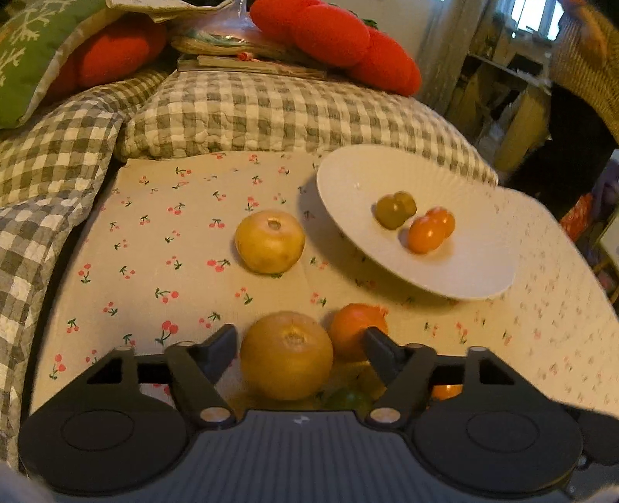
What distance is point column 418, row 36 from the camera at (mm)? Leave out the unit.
1649
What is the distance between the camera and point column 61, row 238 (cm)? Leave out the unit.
15.9
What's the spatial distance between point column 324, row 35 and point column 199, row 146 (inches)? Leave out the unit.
10.6
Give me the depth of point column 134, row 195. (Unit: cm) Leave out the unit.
24.7
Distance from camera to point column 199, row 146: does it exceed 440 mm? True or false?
false
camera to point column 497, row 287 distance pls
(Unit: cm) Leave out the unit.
19.5
